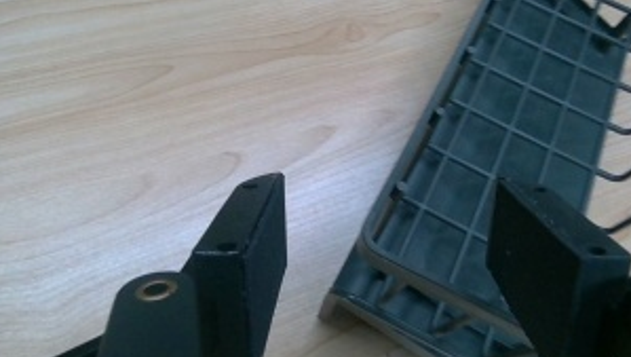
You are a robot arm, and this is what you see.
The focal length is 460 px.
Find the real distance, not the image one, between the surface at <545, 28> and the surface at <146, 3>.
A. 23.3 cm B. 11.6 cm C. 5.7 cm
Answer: A
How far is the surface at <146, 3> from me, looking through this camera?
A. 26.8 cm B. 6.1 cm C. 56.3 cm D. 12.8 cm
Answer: A
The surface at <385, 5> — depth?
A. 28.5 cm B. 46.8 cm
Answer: A
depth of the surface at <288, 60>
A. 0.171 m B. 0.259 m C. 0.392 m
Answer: B
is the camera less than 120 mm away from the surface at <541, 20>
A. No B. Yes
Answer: A
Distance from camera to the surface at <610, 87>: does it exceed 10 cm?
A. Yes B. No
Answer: A
